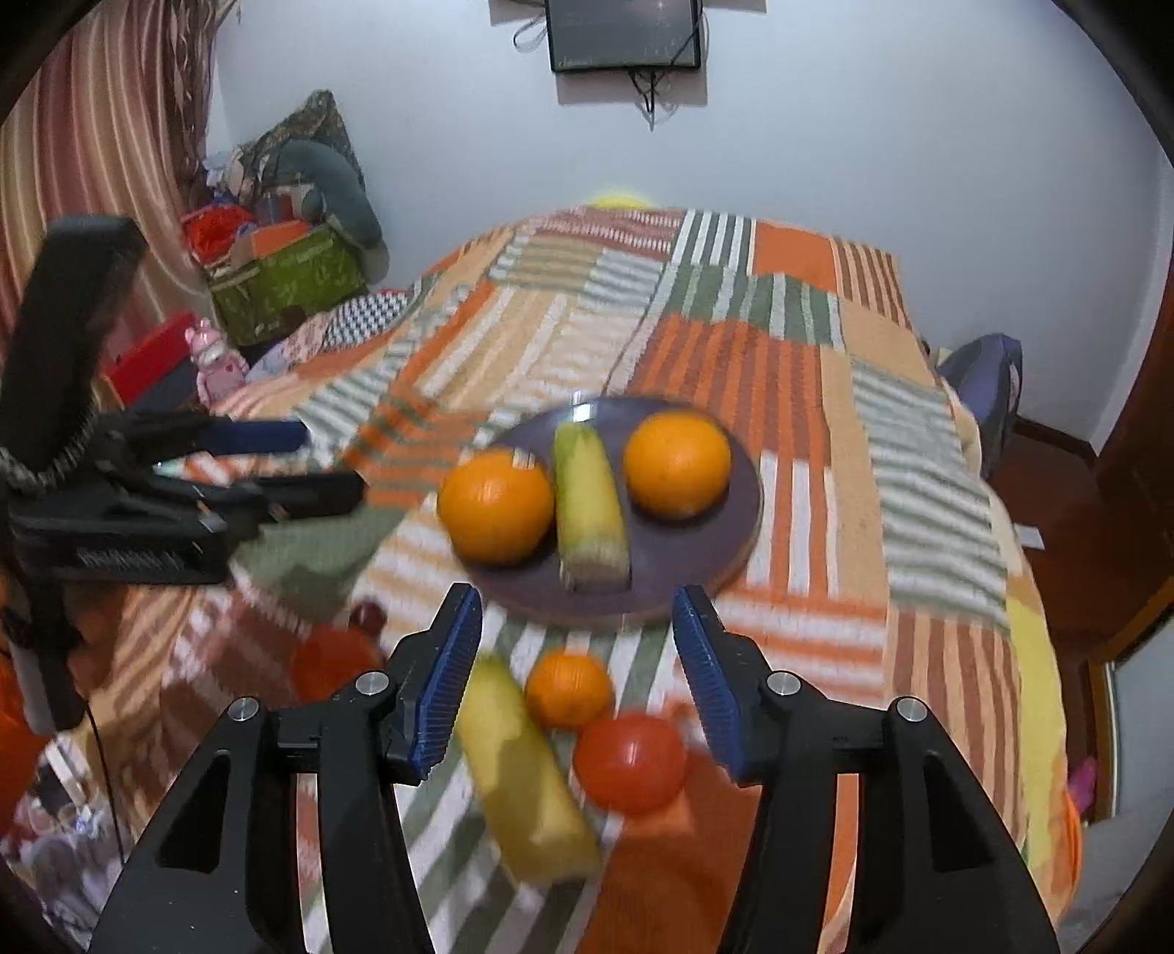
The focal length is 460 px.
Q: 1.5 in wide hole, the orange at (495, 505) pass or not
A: No.
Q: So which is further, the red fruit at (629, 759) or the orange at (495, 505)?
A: The orange.
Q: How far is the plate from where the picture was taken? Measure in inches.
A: Approximately 9.5 in.
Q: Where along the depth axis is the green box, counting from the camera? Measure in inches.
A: Approximately 48.6 in.
